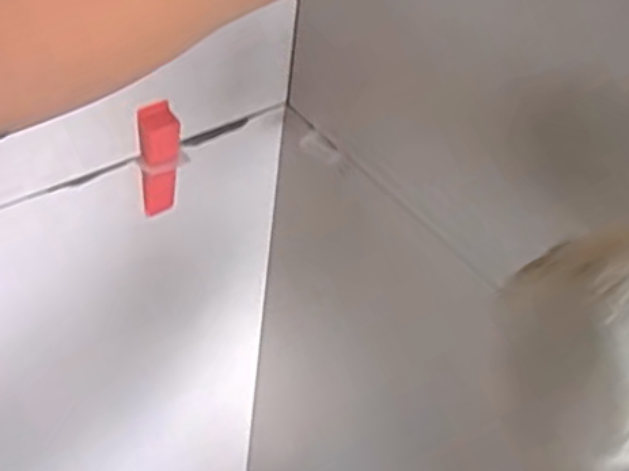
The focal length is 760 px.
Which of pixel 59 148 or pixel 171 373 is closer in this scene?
pixel 59 148

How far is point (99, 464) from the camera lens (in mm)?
640

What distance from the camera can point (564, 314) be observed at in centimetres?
21.2

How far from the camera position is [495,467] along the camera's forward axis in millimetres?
850

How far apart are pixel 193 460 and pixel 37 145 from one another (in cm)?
43.2

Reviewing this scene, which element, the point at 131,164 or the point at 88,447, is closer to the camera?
the point at 131,164

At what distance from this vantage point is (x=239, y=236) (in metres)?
0.570

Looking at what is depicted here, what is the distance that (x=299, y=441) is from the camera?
91.3 cm

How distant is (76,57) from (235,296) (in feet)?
1.320

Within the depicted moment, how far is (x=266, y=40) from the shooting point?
1.563 feet

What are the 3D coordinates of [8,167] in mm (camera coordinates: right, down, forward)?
(-167, -37, 413)

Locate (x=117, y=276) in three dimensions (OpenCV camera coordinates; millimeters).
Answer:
(-135, 28, 517)

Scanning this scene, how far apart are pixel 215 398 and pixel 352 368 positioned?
259 millimetres

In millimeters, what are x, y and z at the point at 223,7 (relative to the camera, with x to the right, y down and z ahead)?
(-30, -75, 249)

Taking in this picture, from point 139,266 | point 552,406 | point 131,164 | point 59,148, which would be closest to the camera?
point 552,406

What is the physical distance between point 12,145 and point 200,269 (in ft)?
0.626

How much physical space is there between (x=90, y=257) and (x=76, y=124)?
10.3 cm

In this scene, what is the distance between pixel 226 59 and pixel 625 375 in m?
0.334

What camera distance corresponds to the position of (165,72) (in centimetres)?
44.1

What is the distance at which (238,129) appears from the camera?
51.3 cm

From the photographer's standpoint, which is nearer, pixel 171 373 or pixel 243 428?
pixel 171 373

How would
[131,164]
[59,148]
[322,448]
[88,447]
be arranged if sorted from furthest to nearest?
[322,448], [88,447], [131,164], [59,148]

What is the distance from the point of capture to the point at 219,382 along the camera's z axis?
0.666 metres
